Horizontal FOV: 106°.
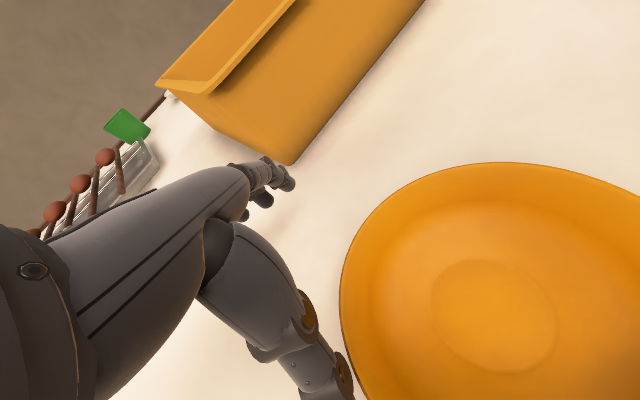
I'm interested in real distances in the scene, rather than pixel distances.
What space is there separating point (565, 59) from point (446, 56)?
105mm

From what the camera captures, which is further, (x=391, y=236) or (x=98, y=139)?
(x=98, y=139)

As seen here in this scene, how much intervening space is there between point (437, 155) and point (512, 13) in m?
0.19

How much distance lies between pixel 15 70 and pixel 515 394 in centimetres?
548.2

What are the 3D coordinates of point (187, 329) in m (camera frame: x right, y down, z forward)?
(-0.143, 0.140, 0.263)

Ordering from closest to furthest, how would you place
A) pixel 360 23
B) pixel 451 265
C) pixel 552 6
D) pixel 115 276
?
pixel 115 276, pixel 451 265, pixel 552 6, pixel 360 23

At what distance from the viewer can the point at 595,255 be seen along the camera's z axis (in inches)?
4.55

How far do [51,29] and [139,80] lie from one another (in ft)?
3.38

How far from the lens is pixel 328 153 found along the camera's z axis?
292 mm

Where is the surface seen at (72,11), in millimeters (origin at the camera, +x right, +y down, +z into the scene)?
(-3399, -2589, 3347)

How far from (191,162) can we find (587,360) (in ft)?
1.91

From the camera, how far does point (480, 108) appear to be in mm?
214

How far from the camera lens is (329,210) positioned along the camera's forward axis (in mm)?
244

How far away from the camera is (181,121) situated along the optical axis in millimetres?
733

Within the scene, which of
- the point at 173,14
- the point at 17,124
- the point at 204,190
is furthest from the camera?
the point at 173,14

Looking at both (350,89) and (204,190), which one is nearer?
(204,190)

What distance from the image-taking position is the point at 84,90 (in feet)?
12.08

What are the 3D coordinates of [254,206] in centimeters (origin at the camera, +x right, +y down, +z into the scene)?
(-8.5, 0.8, 31.5)

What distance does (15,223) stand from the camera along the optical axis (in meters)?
3.74

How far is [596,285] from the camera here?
0.374ft

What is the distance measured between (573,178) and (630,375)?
8.0cm

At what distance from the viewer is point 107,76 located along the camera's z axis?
148.79 inches

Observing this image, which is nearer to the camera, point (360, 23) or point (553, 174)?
point (553, 174)
